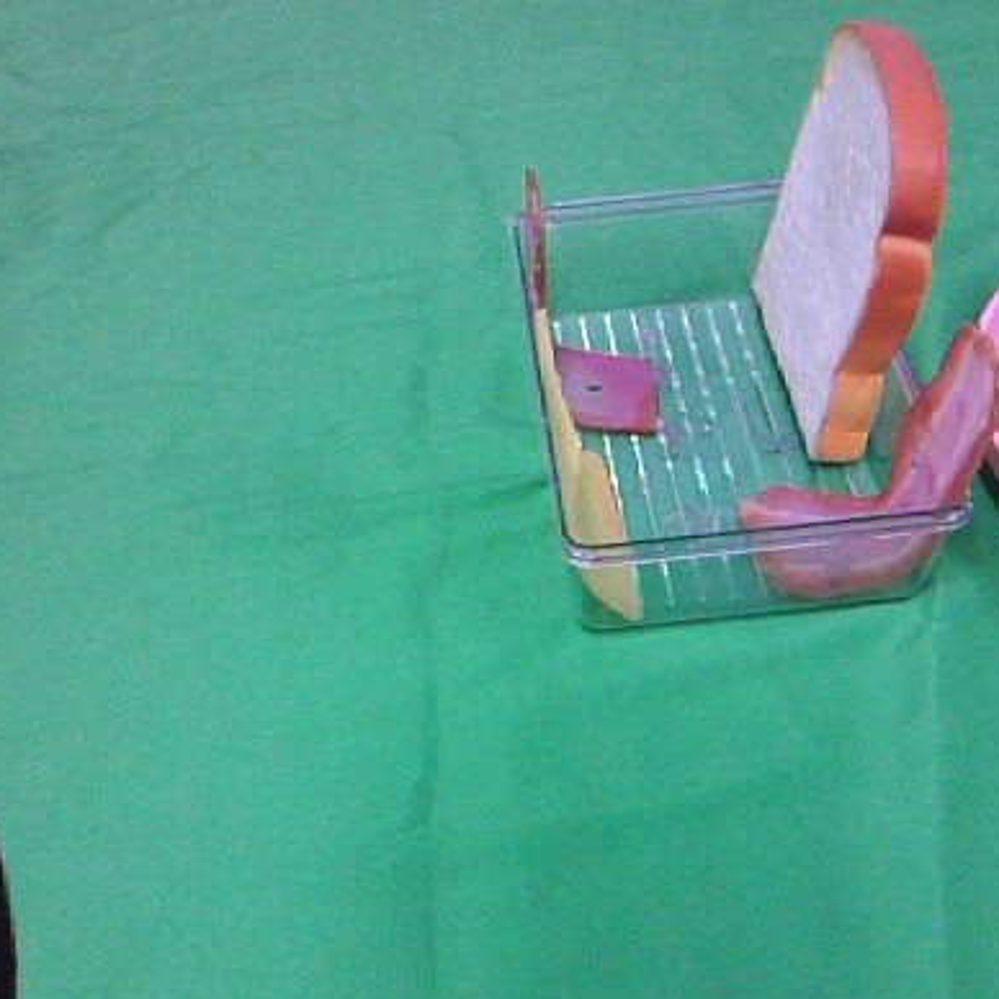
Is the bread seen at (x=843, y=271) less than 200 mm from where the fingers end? No
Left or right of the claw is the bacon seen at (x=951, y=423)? right
